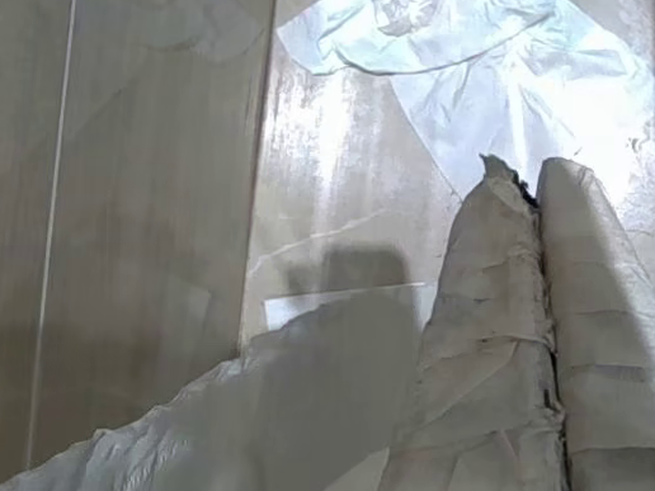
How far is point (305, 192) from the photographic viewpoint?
61.1 cm

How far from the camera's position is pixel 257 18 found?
57.8cm

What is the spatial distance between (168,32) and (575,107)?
28.9 cm

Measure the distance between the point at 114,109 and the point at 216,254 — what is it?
183mm

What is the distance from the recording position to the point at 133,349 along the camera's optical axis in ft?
1.51

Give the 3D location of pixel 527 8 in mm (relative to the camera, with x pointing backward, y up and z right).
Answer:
(-569, 168, 142)

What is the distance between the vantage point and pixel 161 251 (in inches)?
18.68

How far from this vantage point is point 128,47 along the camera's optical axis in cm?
40.1

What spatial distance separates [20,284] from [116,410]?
127mm

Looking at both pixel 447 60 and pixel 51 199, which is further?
pixel 447 60

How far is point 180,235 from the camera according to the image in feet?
1.64

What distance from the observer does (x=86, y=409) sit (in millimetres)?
411

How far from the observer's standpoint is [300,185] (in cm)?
61.1

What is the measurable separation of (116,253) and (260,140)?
219 mm

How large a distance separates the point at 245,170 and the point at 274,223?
4.6 cm

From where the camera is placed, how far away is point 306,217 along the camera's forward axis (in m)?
0.61

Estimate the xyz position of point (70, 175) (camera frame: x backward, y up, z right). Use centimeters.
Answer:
(-36.6, 2.9, -10.6)

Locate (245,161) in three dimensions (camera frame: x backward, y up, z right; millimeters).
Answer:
(-594, 59, -55)

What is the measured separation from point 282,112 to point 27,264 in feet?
0.98
